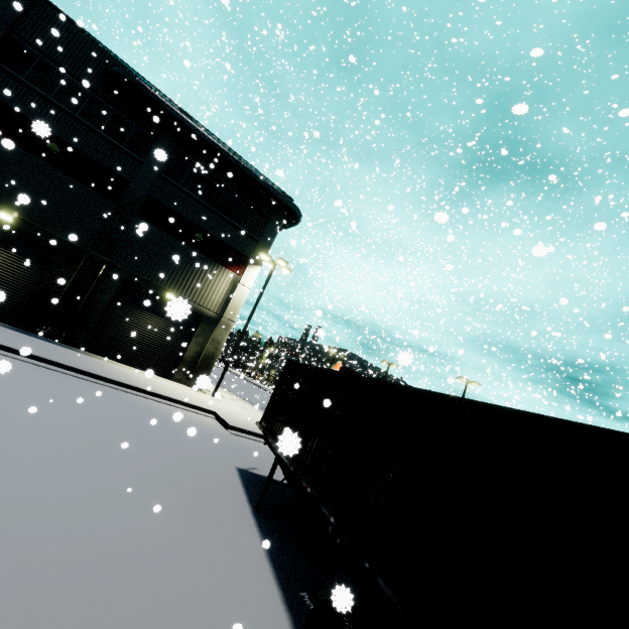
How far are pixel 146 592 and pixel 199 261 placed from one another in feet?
61.1

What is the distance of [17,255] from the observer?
15.9 m

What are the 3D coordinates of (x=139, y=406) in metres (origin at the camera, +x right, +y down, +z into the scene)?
(-6.58, 3.46, 12.05)

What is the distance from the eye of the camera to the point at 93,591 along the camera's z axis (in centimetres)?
364

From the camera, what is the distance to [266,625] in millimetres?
4226

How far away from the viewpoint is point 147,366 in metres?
19.3

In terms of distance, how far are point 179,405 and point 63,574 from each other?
38.1ft

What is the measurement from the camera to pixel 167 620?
3.68 metres

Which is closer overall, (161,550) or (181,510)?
(161,550)

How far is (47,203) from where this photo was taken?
636 inches

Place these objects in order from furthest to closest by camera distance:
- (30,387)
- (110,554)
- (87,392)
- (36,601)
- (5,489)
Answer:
1. (87,392)
2. (30,387)
3. (5,489)
4. (110,554)
5. (36,601)

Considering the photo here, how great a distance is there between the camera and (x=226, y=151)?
19800mm

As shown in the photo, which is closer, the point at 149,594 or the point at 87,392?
the point at 149,594

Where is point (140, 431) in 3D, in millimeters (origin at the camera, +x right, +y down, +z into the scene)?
(-5132, 3453, 9447)

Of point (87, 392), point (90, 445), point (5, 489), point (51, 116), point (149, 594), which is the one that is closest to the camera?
point (149, 594)

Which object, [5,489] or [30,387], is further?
[30,387]

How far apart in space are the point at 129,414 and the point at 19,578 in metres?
7.76

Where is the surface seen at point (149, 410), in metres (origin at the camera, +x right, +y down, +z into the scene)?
(-6.22, 3.62, 12.08)

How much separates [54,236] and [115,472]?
15286mm

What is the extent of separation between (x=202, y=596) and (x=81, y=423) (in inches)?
237

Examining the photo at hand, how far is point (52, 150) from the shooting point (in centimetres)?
1607

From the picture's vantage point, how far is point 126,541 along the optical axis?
184 inches

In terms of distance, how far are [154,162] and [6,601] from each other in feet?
66.6
